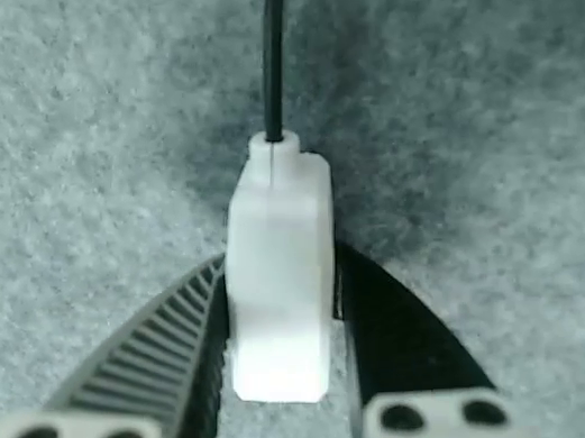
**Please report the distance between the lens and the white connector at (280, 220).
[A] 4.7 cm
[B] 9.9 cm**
B

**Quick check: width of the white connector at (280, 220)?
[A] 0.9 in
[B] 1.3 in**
A

